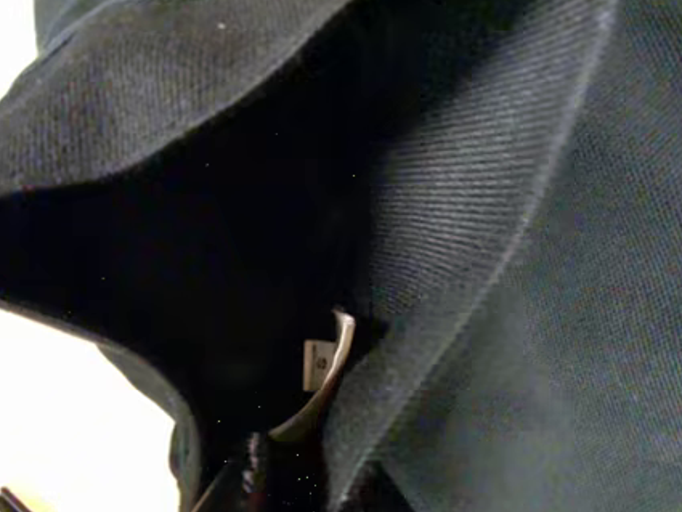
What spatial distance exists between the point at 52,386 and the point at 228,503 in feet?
1.17

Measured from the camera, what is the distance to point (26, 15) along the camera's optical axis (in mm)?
255

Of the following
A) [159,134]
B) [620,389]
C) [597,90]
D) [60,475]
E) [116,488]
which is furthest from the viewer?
[60,475]

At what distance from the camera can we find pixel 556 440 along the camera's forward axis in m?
0.13

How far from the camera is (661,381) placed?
121 millimetres

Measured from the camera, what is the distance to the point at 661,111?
0.10 metres

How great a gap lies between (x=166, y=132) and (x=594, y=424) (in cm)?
11.8

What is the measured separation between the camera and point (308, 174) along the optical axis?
12.9 cm

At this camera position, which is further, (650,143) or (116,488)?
(116,488)

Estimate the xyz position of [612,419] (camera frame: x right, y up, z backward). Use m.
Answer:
(0.065, -0.039, -0.127)

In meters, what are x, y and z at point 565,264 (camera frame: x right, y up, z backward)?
(0.051, -0.002, -0.122)

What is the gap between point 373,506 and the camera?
0.212 ft

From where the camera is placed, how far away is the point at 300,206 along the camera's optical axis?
132 millimetres

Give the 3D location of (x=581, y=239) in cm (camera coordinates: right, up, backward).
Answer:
(5.4, 0.4, -11.9)

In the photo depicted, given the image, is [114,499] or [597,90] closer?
[597,90]

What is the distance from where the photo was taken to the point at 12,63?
27.5 centimetres

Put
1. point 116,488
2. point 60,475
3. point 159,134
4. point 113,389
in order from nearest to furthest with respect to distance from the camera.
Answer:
point 159,134, point 113,389, point 116,488, point 60,475

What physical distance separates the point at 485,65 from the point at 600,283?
0.06 meters

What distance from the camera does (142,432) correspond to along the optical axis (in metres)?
0.30

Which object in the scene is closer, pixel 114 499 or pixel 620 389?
pixel 620 389

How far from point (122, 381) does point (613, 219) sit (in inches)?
10.75

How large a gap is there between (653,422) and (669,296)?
31 mm
